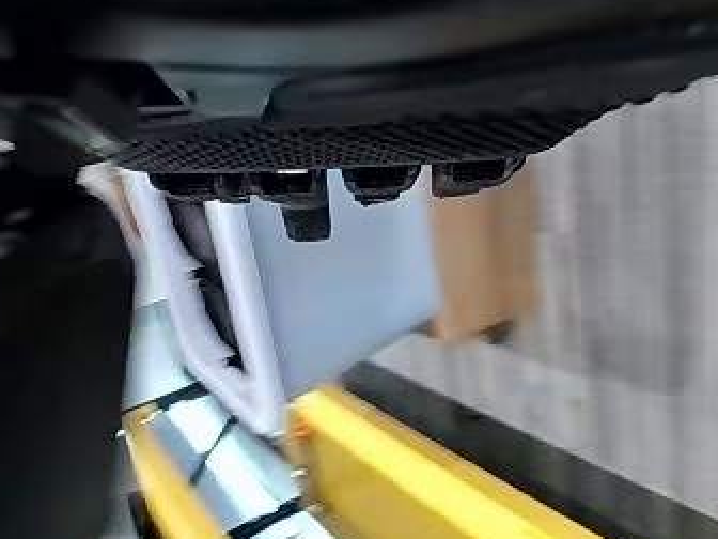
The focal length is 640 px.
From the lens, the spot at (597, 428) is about 37.2 inches away.
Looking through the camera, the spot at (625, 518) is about 37.4 inches away.
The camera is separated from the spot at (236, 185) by 4.5 inches.
